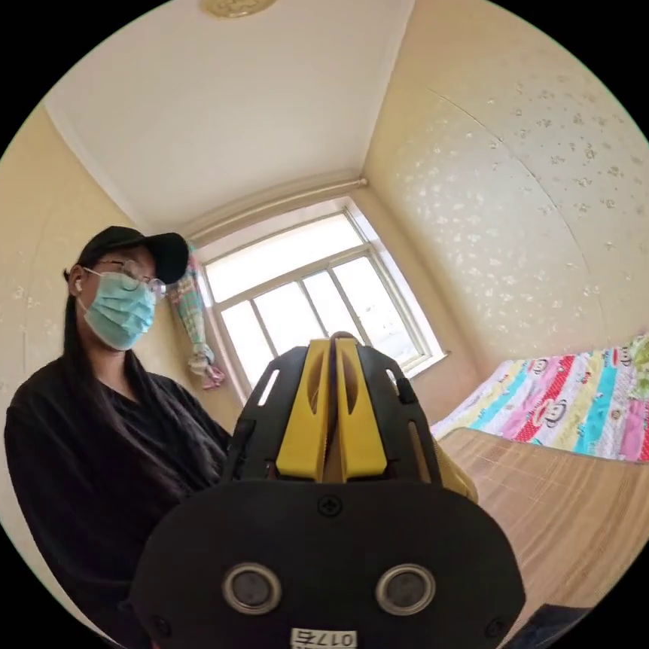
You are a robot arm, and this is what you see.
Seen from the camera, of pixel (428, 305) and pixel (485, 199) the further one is pixel (428, 305).
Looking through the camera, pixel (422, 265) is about 199.3 cm away.
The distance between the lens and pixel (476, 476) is 51.7 cm.
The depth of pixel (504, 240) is 105.9 cm.
